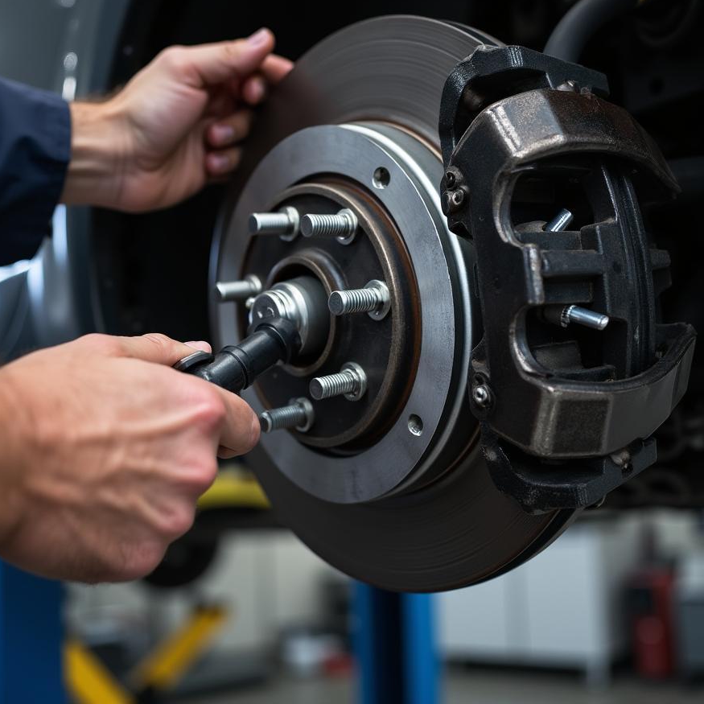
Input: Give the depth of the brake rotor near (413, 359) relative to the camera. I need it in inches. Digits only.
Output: 29.5
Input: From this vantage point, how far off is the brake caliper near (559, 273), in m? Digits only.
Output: 0.655
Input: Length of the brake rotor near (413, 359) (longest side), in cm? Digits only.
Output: 32.9
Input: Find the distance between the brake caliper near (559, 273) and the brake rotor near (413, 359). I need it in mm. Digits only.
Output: 123
